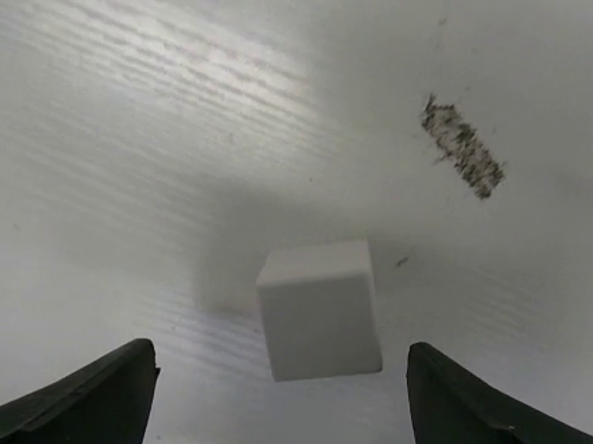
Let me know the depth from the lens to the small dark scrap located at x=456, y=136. 14.9 centimetres
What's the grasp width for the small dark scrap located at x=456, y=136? 1.1 centimetres
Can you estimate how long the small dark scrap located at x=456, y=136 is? 3.0 centimetres
